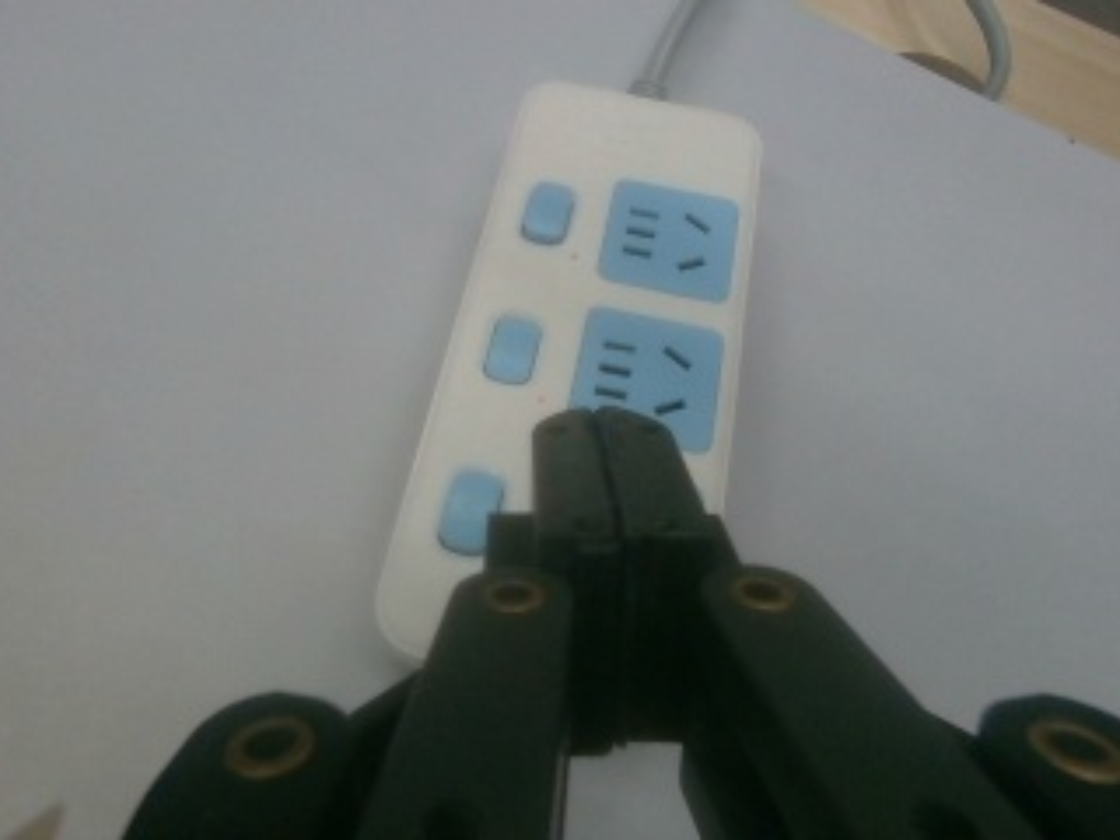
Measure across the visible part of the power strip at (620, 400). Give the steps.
Real size ~ 7.1 cm
Opposite edges: (447, 352), (730, 432)
Size in the image = sqrt((730 - 447)**2 + (432 - 352)**2) = 294 px
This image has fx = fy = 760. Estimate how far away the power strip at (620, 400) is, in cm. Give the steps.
Depth = focal length * real size / size in the image = 760 * 7.1 / 294 = 18.4 cm
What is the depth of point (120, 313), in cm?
21.8
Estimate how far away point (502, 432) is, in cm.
17.8
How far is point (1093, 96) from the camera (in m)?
0.31
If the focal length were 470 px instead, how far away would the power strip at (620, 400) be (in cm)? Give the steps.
Depth = focal length * real size / size in the image = 470 * 7.1 / 294 = 11.4 cm
